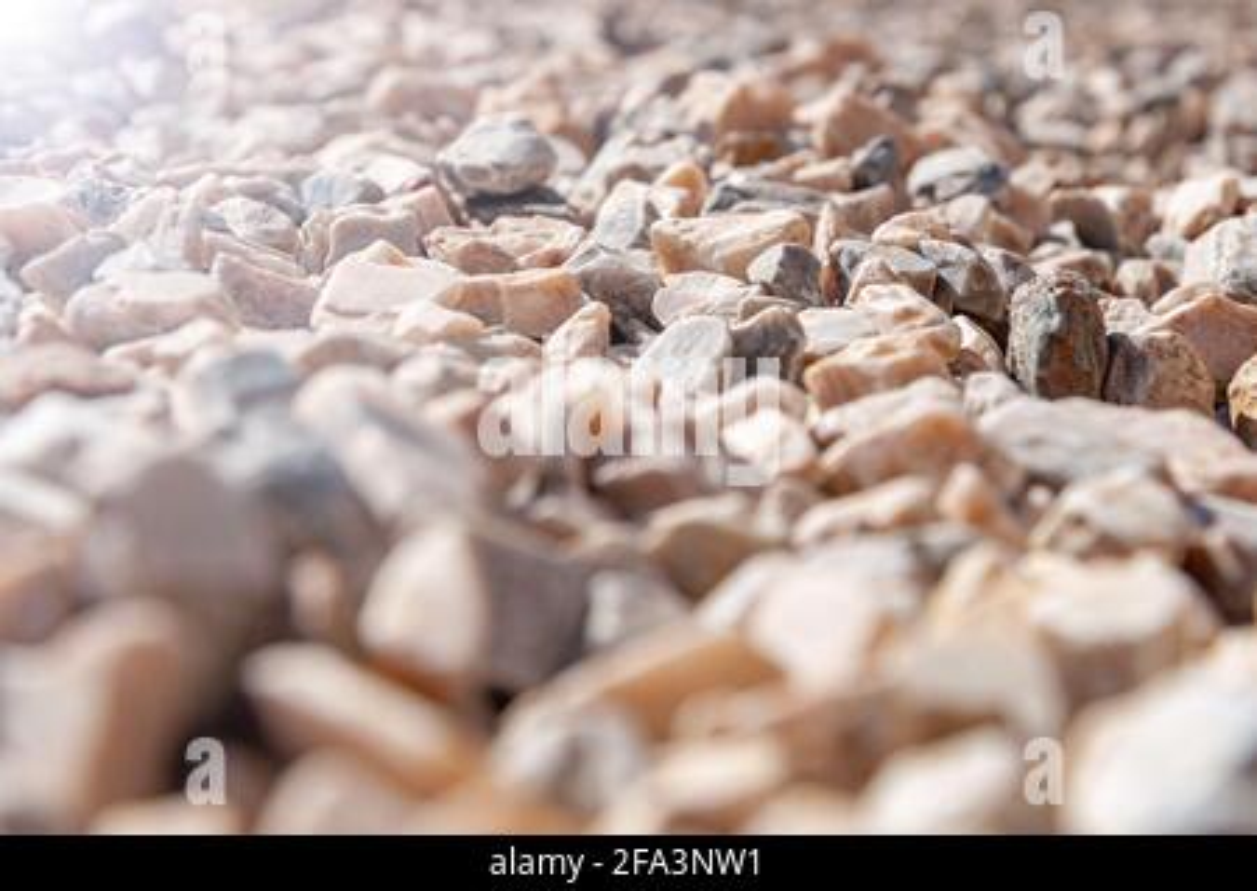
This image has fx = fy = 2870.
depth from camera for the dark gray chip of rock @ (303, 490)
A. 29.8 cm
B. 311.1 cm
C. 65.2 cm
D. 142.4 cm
A.
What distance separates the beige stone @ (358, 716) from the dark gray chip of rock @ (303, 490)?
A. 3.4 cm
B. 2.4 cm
A.
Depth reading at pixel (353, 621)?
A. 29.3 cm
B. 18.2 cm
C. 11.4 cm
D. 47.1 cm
A.
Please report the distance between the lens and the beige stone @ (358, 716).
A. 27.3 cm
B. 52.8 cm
A.
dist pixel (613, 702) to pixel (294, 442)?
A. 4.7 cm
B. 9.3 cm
A.
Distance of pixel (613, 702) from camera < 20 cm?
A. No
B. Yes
A.
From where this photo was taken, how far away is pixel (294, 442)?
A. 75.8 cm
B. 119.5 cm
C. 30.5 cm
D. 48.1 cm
C.
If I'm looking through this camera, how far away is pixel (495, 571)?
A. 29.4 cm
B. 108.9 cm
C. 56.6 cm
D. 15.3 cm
A.
